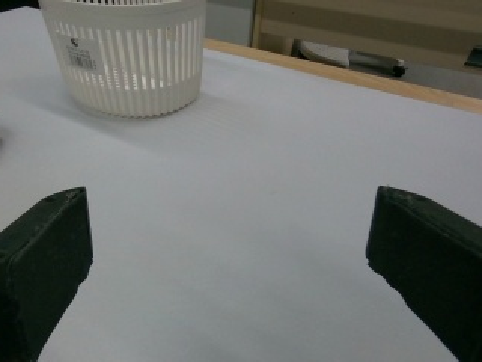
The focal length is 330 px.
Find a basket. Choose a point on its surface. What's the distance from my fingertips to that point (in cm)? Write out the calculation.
Where the fingertips would meet: pixel (226, 199), depth ≈ 11.2 cm
Basket: pixel (127, 41), depth ≈ 26.0 cm
Ahead = object depth - fingertip depth = 26.0 - 11.2 = 14.8 cm
Right of the fingertips ≈ -6.8 cm
Down from the fingertips ≈ -11.7 cm
Straight-line distance = √(ahead² + right² + down²) = √(14.8² + (-6.8)² + (-11.7)²) = 20.1 cm
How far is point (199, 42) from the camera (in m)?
0.30
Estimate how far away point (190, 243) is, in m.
0.20
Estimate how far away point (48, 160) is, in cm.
26.4
